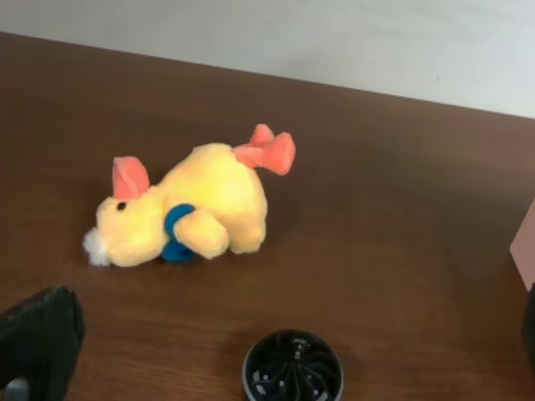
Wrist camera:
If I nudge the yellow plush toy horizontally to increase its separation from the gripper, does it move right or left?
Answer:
left
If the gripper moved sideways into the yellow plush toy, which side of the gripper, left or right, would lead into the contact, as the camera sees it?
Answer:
left
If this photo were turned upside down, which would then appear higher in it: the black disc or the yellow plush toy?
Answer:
the black disc
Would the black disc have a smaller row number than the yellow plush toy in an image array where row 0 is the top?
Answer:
no
